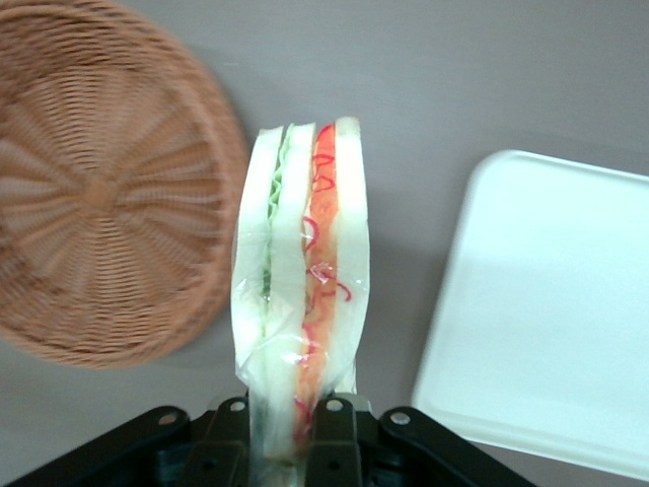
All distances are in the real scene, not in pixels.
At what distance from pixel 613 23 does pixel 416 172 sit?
18.6 centimetres

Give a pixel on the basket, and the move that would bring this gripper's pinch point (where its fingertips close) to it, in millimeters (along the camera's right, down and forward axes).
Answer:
(96, 192), offset (-195, -103, 188)

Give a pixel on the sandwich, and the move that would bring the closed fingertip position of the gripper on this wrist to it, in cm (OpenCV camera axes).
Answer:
(301, 304), offset (0.4, -3.4, -3.3)

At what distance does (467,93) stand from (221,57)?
21.0 centimetres

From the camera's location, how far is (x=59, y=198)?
356 mm

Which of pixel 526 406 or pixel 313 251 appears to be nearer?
pixel 313 251

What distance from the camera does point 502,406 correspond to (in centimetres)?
36.9

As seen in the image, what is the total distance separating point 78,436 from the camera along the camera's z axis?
0.42m

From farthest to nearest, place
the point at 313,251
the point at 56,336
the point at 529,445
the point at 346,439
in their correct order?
the point at 529,445 → the point at 56,336 → the point at 313,251 → the point at 346,439

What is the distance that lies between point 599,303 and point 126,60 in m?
0.45

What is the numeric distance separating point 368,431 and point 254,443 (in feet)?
0.12

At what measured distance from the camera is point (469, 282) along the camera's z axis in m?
0.35

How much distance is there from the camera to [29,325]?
0.35 m

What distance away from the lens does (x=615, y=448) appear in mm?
369

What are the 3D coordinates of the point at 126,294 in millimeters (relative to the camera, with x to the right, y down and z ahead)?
(-189, 43, 368)

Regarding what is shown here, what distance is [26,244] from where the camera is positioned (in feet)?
1.21

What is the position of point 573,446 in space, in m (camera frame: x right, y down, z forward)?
(0.234, 0.188, 0.371)

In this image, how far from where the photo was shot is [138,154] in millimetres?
341

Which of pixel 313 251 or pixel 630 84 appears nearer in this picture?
pixel 313 251
